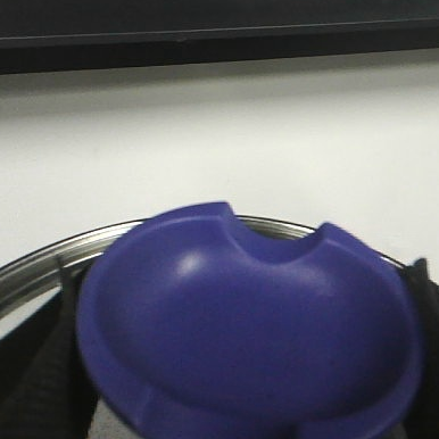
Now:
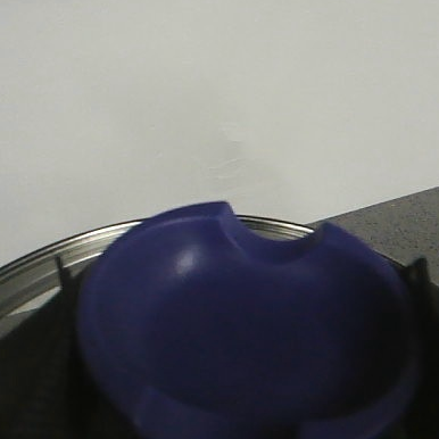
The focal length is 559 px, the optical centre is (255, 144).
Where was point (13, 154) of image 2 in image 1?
hidden
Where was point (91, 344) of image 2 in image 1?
on the gripper
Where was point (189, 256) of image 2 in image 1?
moved
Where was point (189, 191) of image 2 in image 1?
hidden
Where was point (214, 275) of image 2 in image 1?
moved
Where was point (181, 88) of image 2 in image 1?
[357, 204]
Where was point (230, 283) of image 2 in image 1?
moved
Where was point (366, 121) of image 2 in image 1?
out of view
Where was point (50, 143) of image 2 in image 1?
hidden
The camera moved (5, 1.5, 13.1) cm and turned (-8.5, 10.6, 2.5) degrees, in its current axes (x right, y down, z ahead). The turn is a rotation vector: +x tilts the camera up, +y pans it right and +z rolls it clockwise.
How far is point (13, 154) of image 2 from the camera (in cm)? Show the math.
Match in image 1: hidden, so can't triangulate
Depth by eye: about 35.9 cm
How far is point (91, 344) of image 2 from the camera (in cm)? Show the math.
Match in image 1: it moves with the camera, so can't triangulate
Depth by eye: about 8.6 cm
